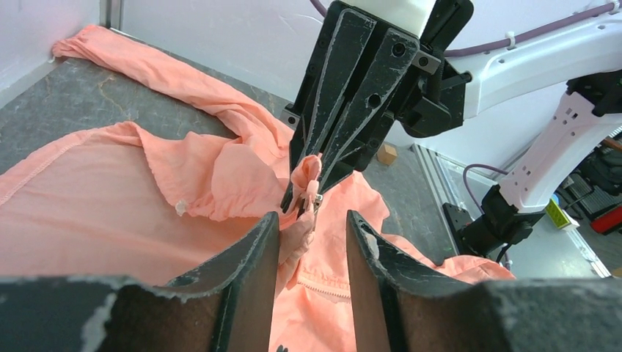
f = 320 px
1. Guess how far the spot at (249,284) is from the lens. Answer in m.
0.077 metres
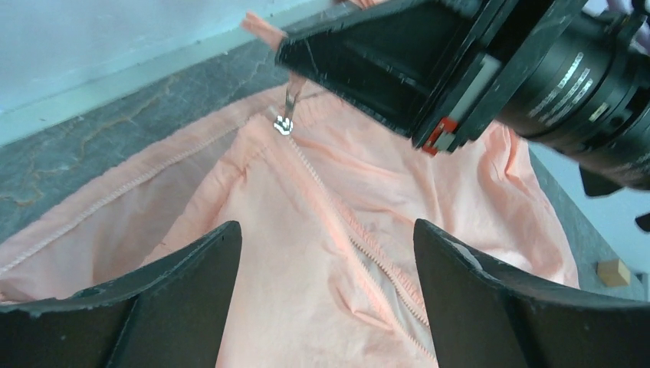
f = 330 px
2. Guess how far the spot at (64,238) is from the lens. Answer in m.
0.207 metres
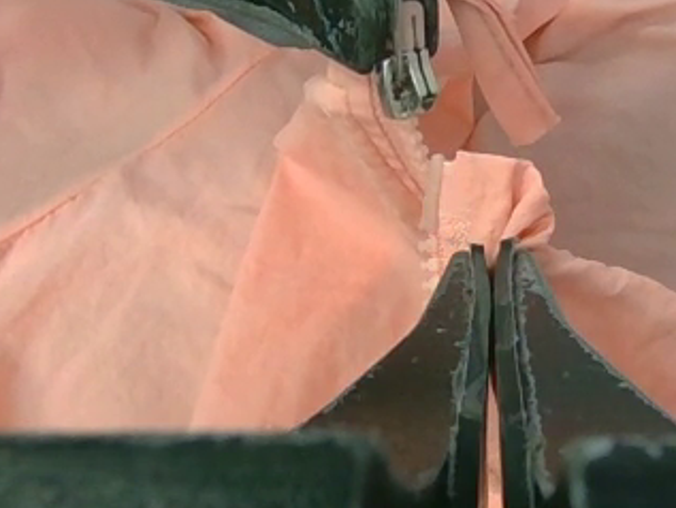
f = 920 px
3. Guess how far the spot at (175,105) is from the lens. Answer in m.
0.375 metres
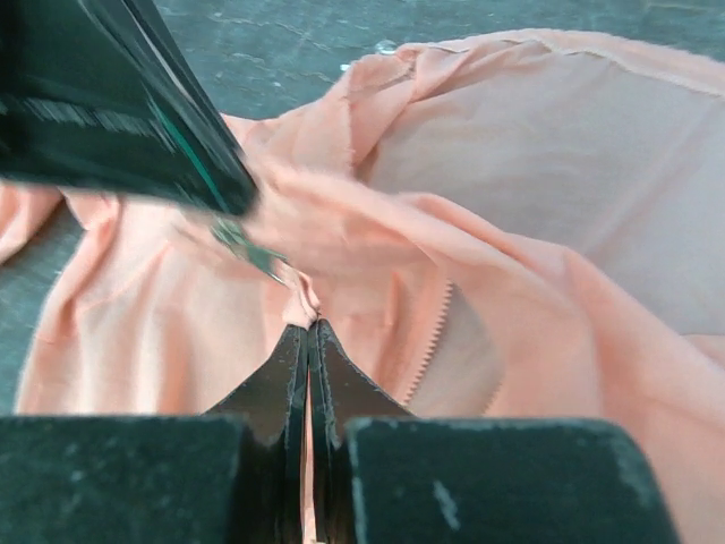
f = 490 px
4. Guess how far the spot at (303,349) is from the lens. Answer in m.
0.116 metres
